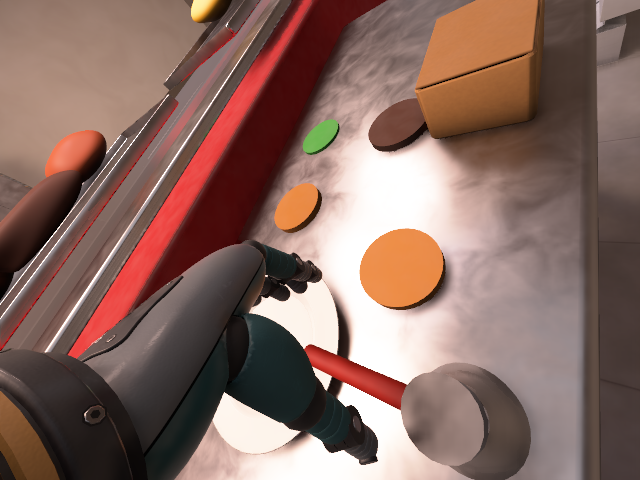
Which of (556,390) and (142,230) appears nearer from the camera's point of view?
(556,390)

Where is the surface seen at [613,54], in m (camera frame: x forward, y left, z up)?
(1.143, -1.286, 0.813)

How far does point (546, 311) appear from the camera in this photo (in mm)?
239

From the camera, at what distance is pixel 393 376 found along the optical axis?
0.938 ft

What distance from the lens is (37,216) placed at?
2.330ft

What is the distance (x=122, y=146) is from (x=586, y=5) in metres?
1.428

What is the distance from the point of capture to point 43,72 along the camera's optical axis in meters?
2.115

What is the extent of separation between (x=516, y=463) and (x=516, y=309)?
125mm

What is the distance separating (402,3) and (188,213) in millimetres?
791

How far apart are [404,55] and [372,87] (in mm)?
94

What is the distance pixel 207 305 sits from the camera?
0.289 ft

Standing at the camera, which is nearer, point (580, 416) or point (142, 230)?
point (580, 416)

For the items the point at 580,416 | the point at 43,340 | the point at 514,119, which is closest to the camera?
the point at 580,416

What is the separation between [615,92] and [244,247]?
172.6 cm

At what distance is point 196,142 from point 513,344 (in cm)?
61.1

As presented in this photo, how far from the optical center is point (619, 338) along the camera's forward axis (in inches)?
30.38

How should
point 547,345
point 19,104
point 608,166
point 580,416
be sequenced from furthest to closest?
point 19,104 > point 608,166 > point 547,345 > point 580,416

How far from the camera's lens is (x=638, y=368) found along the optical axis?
72.6 cm

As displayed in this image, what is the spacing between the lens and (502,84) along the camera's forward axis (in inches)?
12.06

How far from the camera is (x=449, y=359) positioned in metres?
0.264

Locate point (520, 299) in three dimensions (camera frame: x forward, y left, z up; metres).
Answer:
(0.254, -0.195, -0.058)

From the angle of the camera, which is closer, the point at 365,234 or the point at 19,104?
the point at 365,234

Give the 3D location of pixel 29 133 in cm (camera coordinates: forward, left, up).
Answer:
(207.4, 230.9, 84.6)
